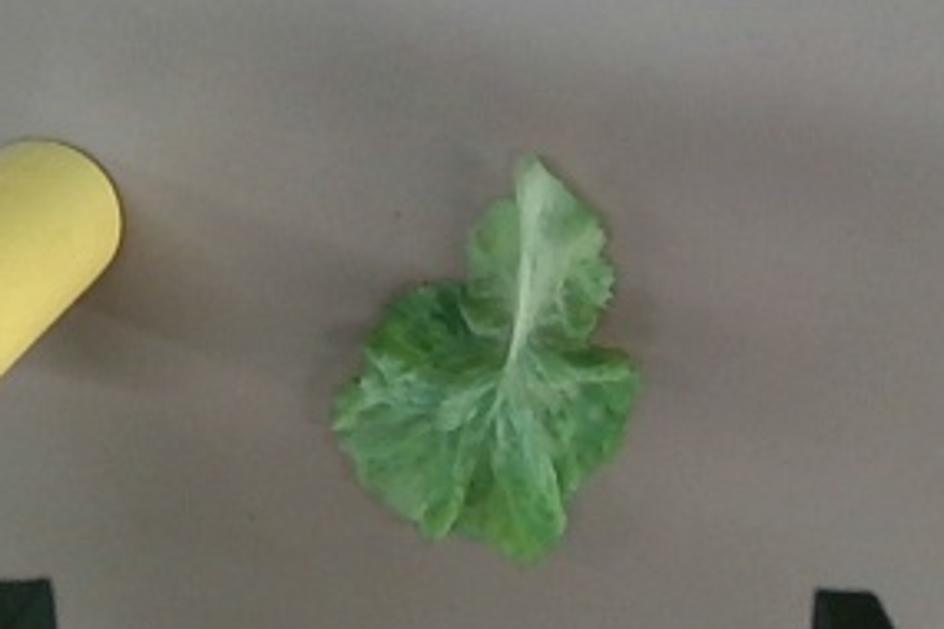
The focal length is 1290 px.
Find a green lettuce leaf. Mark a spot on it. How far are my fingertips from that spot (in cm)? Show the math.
Where the fingertips would meet: at (446, 617), depth ≈ 16.4 cm
Green lettuce leaf: at (495, 395), depth ≈ 52.0 cm
Ahead = object depth − fingertip depth = 52.0 − 16.4 = 35.6 cm
Right of the fingertips ≈ -0.4 cm
Down from the fingertips ≈ 3.9 cm
Total distance = √(ahead² + right² + down²) = √(35.6² + (-0.4)² + 3.9²) = 35.8 cm
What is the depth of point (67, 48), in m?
0.51
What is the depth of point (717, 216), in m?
0.52
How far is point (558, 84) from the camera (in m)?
0.51
